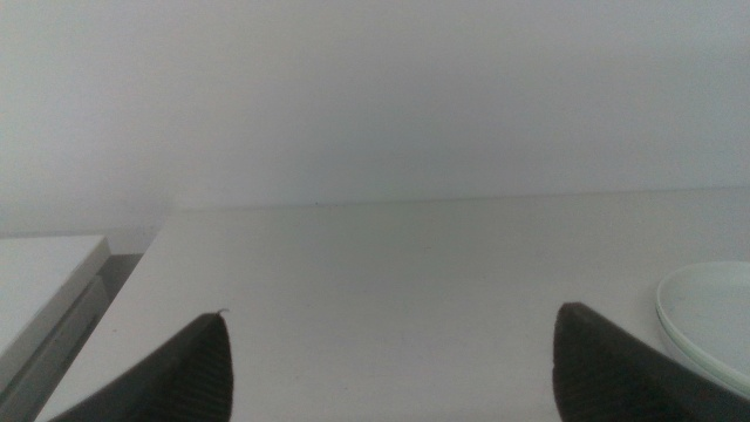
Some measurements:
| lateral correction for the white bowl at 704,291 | right |
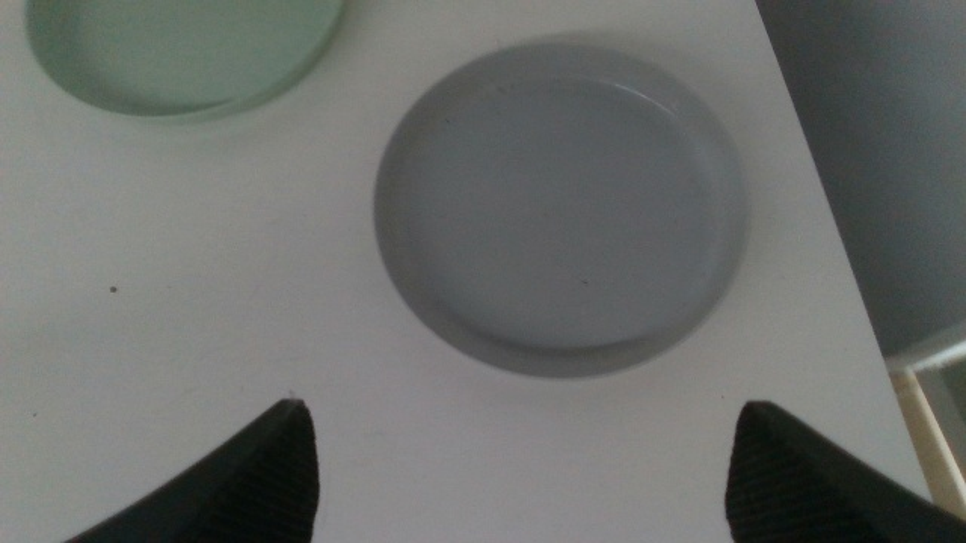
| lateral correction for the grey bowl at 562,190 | right |
